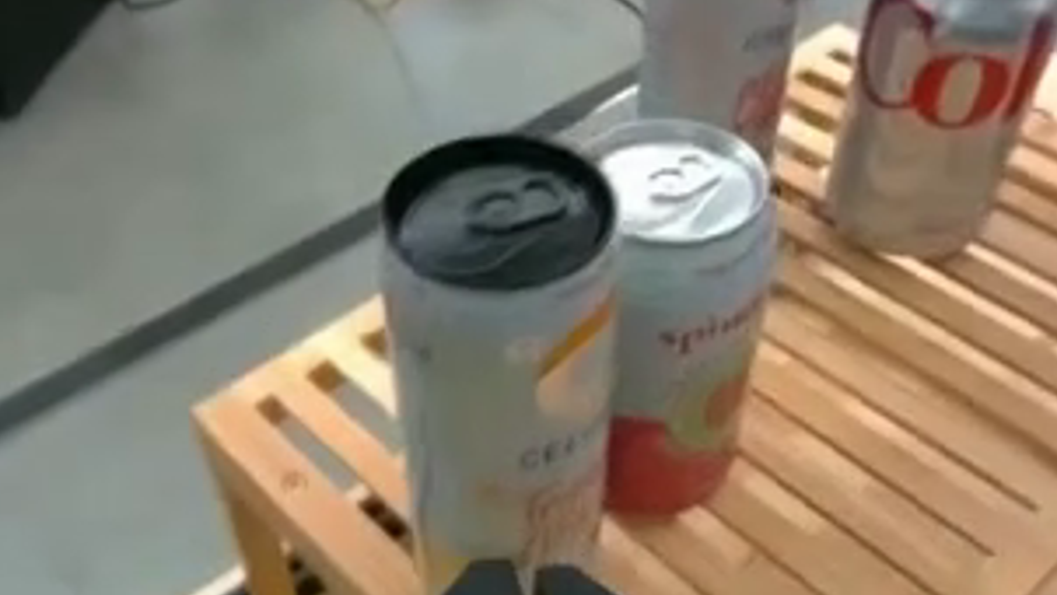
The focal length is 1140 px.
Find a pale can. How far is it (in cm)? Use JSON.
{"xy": [698, 211], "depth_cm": 30.6}
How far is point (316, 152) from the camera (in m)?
2.245
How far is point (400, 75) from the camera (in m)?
2.410
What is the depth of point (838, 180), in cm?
46.4
